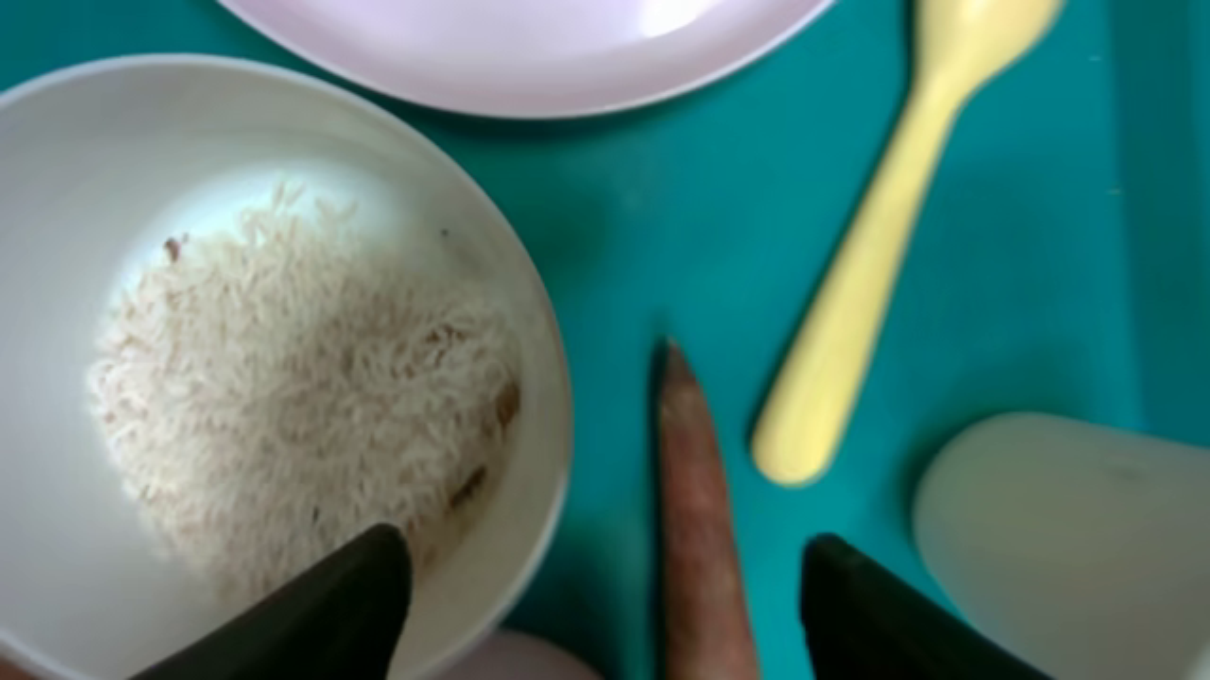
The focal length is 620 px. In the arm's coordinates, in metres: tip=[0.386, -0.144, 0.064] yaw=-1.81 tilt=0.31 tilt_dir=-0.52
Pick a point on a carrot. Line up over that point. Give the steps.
Carrot: at (708, 633)
Where the gripper would land: (580, 427)
Offset right in the picture ≈ 0.031 m
Offset up in the picture ≈ -0.049 m
Picture right, in the arm's axes = (cos(yaw), sin(yaw)) = (cos(-1.81), sin(-1.81)) = (-0.237, -0.972)
Picture up, in the arm's axes = (-sin(yaw), cos(yaw)) = (0.972, -0.237)
Move = offset right × picture right + offset up × picture up = 0.031 × (-0.237, -0.972) + (-0.049) × (0.972, -0.237) = (-0.055, -0.019) m
Goal = tip + move = (0.386, -0.144) + (-0.055, -0.019) = (0.331, -0.163) m
Distance to move = √((-0.055)² + (-0.019)²) = 0.058 m
Lined up already (within 0.02 m)? 0.058 ≥ 0.02, so no
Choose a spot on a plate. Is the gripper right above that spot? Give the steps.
Plate: at (484, 57)
Where the gripper would land: (580, 427)
Offset right in the picture ≈ -0.022 m
Offset up in the picture ≈ 0.089 m
Picture right, in the arm's axes = (cos(yaw), sin(yaw)) = (cos(-1.81), sin(-1.81)) = (-0.237, -0.972)
Picture up, in the arm's axes = (-sin(yaw), cos(yaw)) = (0.972, -0.237)
Move = offset right × picture right + offset up × picture up = -0.022 × (-0.237, -0.972) + 0.089 × (0.972, -0.237) = (0.092, 0.000) m
Goal = tip + move = (0.386, -0.144) + (0.092, 0.000) = (0.478, -0.144) m
Distance to move = √(0.092² + 0.000²) = 0.092 m
Lined up (within 0.02 m)? 0.092 ≥ 0.02, so no
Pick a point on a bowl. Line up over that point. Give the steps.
Bowl: at (154, 140)
Where the gripper would land: (580, 427)
Offset right in the picture ≈ -0.080 m
Offset up in the picture ≈ 0.066 m
Picture right, in the arm's axes = (cos(yaw), sin(yaw)) = (cos(-1.81), sin(-1.81)) = (-0.237, -0.972)
Picture up, in the arm's axes = (-sin(yaw), cos(yaw)) = (0.972, -0.237)
Move = offset right × picture right + offset up × picture up = -0.080 × (-0.237, -0.972) + 0.066 × (0.972, -0.237) = (0.083, 0.062) m
Goal = tip + move = (0.386, -0.144) + (0.083, 0.062) = (0.469, -0.082) m
Distance to move = √(0.083² + 0.062²) = 0.104 m
Lined up already (within 0.02 m)? 0.104 ≥ 0.02, so no
